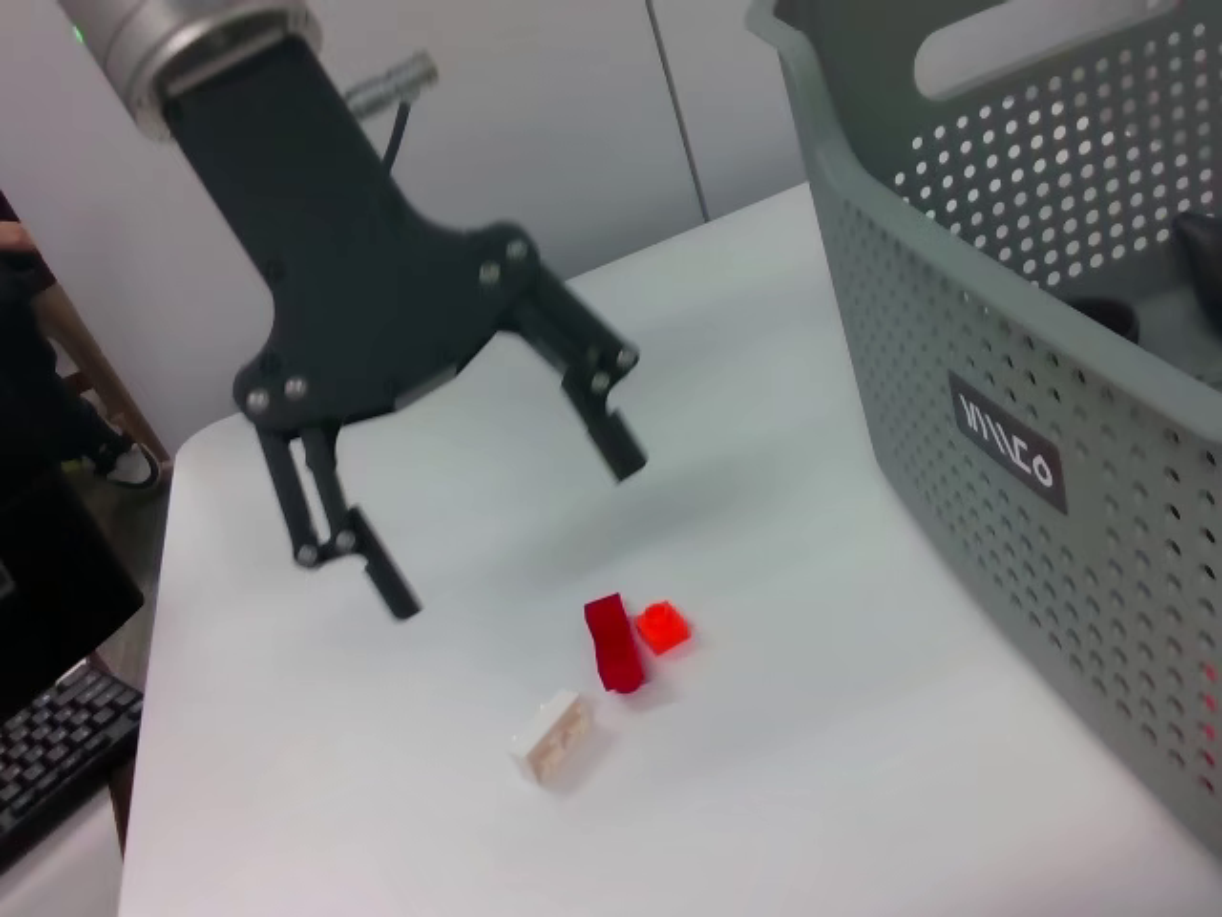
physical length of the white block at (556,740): 3 centimetres
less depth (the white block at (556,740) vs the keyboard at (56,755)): the white block
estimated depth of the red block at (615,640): 43 centimetres
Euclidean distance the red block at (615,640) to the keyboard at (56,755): 57 centimetres
